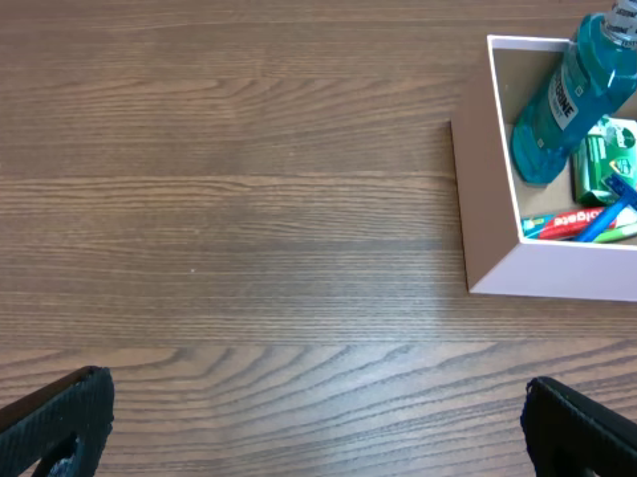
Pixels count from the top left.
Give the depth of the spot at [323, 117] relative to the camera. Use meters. About 0.437 m
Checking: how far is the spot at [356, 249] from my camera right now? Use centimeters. About 37.5 cm
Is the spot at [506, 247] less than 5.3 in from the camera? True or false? False
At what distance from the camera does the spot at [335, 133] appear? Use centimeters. About 42.9 cm
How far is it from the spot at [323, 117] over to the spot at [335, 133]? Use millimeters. About 23 mm
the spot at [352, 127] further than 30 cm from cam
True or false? True
